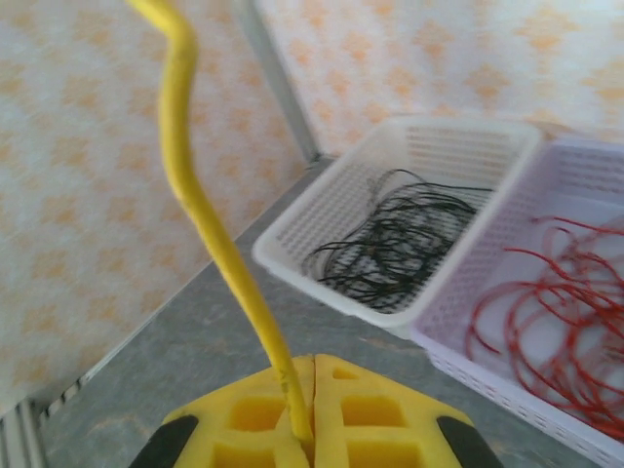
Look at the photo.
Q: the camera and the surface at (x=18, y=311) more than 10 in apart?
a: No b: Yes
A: b
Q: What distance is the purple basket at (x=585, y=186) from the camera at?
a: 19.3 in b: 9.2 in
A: a
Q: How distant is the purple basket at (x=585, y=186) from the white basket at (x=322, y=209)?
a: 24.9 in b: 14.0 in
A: b
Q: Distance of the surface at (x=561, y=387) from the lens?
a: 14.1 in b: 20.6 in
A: a
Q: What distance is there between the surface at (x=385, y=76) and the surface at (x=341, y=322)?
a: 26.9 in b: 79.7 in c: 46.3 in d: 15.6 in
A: d
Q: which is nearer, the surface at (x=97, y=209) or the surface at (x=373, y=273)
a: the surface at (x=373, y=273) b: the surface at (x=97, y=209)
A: a
